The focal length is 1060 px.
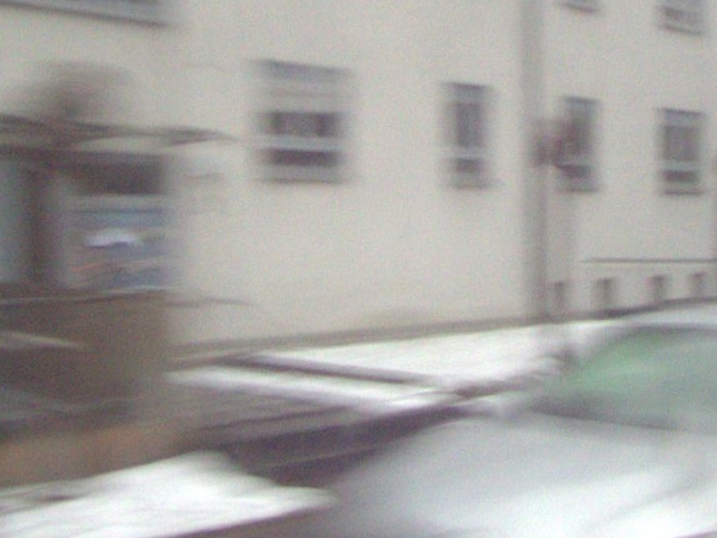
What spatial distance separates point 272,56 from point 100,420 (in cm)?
686

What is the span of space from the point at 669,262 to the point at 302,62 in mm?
8159

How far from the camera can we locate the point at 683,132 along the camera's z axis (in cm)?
1853

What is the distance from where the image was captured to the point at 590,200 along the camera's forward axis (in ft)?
54.8

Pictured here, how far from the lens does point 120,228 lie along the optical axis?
11.8m

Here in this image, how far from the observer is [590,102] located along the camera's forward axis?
16768 millimetres

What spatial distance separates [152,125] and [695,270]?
35.6 feet

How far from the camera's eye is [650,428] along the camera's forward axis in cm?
547

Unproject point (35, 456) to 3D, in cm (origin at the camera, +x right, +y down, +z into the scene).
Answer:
(-203, 114, 673)

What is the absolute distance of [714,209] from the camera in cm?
1897

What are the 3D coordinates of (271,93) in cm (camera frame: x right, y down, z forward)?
(-105, -205, 1291)

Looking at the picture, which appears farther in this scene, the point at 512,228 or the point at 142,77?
the point at 512,228

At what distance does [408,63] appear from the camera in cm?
1422

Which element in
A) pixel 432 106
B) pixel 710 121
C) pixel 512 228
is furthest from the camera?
pixel 710 121

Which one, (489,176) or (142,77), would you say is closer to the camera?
(142,77)

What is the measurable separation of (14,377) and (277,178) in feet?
21.5

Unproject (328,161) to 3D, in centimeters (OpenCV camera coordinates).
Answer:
(-36, -133, 1360)

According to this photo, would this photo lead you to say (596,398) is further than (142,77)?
No

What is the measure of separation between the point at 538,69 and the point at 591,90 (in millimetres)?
1402

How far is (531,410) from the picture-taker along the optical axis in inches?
181

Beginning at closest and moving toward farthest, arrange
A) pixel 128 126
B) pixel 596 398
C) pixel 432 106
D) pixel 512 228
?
1. pixel 596 398
2. pixel 128 126
3. pixel 432 106
4. pixel 512 228

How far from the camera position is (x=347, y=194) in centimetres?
1360

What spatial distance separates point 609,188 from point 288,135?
6.25 m
